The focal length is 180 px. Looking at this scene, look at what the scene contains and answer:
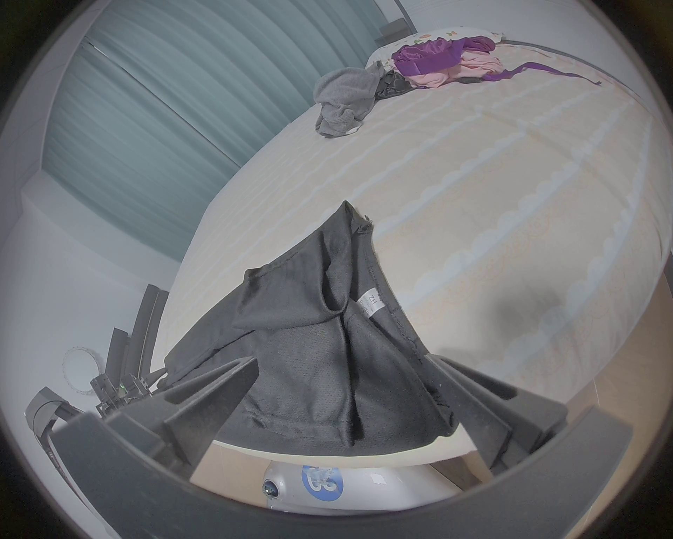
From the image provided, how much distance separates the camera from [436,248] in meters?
0.14

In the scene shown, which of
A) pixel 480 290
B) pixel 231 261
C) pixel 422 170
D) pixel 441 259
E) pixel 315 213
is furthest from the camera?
pixel 231 261

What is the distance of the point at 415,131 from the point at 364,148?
0.09m

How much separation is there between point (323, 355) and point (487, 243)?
6.05 inches

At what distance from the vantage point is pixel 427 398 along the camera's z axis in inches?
3.38

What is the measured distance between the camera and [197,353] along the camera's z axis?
0.25 metres

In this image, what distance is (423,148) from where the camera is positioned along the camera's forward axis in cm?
19.3

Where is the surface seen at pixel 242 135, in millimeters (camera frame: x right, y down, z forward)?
(-755, -1075, 1146)

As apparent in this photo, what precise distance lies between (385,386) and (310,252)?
14.2 cm

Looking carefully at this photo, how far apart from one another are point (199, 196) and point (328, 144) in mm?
1767

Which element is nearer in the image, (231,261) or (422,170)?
(422,170)

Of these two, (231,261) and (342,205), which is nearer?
(342,205)

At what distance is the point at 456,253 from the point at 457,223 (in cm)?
3.0

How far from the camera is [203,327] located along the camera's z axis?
27.5 centimetres

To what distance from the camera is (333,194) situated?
250mm

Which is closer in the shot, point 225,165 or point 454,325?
point 454,325

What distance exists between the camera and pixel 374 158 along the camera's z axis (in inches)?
9.37

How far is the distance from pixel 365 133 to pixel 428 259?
0.29 m

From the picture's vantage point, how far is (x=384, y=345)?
11.3 centimetres

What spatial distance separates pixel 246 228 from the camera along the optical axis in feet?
1.27

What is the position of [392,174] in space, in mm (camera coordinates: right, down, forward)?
(69, -117, 202)

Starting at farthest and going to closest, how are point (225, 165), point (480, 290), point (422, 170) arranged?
point (225, 165)
point (422, 170)
point (480, 290)

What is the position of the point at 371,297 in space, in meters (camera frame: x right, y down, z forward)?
(0.028, 0.022, 0.144)
